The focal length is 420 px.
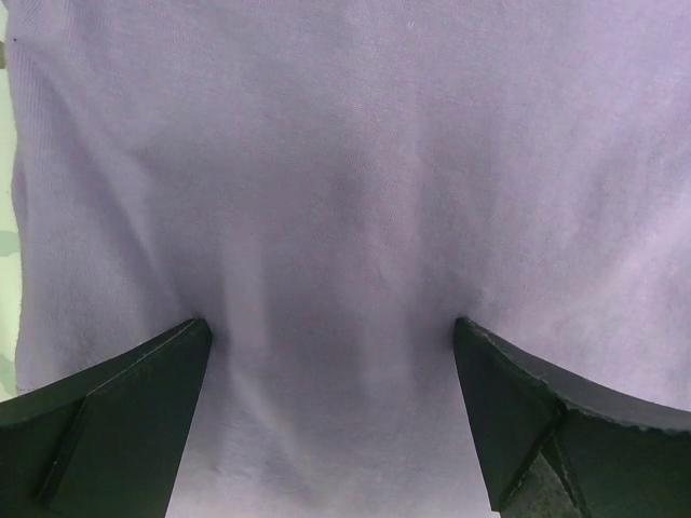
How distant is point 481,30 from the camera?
5.12 inches

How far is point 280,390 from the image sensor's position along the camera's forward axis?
5.86 inches

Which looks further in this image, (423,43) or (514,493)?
(423,43)

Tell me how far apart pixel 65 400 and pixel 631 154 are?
0.567ft

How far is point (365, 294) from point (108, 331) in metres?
0.090

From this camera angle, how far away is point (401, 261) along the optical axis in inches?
5.34

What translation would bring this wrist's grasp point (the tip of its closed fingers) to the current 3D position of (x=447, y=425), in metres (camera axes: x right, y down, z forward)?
(0.042, 0.035, 0.003)

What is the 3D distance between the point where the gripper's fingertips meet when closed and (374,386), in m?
0.025

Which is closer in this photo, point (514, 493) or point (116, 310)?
point (514, 493)

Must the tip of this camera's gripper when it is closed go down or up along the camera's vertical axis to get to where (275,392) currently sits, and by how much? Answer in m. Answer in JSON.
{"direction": "down", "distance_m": 0.022}

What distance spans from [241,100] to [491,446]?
0.124 m

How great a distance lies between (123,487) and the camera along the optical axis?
0.305ft

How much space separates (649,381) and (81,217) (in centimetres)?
20.9

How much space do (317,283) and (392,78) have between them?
7.0cm

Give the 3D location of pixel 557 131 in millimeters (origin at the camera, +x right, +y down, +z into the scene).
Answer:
(68, -43, 138)

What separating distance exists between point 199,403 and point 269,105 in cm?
10.5

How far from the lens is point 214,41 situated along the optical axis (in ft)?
0.416

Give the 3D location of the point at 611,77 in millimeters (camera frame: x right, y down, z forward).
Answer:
(84, -60, 135)

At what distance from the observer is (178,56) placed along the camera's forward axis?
0.127m

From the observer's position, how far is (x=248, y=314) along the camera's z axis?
0.141 metres

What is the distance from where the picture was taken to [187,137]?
13.1 cm

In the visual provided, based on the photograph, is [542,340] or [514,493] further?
[542,340]

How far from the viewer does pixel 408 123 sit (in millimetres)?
135

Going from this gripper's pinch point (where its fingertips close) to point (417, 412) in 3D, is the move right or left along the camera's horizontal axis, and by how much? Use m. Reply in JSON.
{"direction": "right", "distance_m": 0.031}

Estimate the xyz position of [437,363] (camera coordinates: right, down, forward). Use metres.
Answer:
(0.030, 0.035, 0.146)
